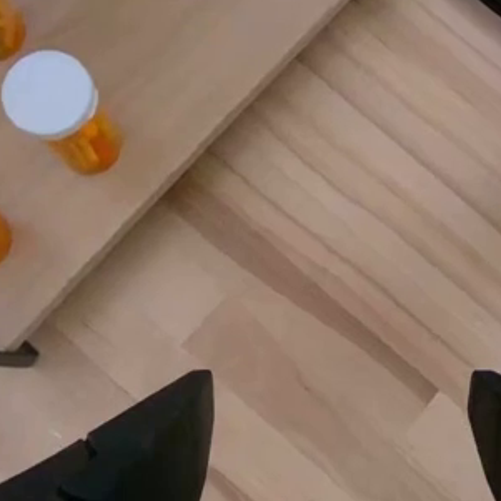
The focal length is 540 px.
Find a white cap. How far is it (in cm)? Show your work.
Location: (47, 87)
Edges: (16, 63), (81, 127)
Apparent size = √((81 − 16)² + (127 − 63)²) = 91 px
Actual size ≈ 4.8 cm
Depth = focal length × actual size ÷ apparent size = 540 × 4.8 ÷ 91 = 28.5 cm
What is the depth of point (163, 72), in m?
0.35
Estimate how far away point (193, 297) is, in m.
0.37
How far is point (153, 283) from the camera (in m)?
0.37
